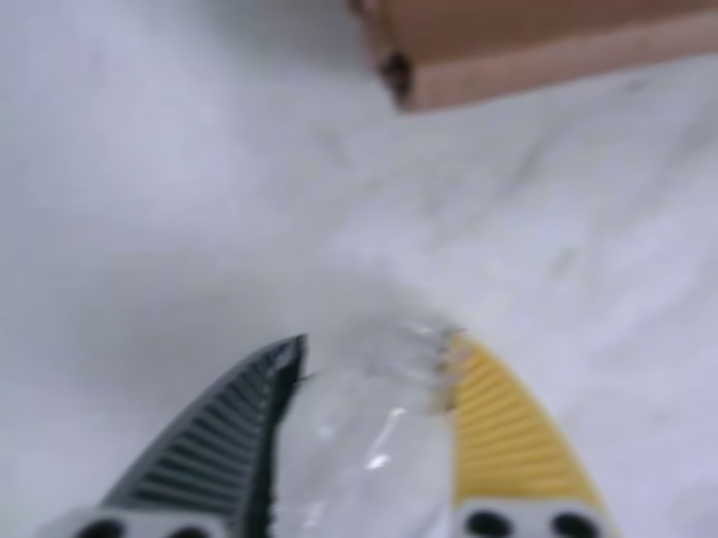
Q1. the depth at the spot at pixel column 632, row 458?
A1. Approximately 5.7 in.

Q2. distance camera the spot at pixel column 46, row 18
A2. Approximately 4.1 in.

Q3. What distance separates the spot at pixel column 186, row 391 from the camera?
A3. Approximately 5.5 in.

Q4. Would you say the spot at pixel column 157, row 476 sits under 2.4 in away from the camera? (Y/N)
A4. N.

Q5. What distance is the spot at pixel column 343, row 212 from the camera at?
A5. Approximately 4.7 in.

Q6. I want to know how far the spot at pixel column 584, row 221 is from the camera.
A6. Approximately 4.7 in.

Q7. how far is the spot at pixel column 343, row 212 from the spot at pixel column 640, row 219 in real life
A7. Approximately 2.7 in.

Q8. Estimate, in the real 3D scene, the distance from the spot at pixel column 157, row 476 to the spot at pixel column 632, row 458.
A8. Approximately 5.0 in.

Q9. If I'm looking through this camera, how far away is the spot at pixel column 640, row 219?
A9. Approximately 4.6 in.

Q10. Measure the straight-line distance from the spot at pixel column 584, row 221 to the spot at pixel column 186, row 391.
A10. Approximately 4.4 in.

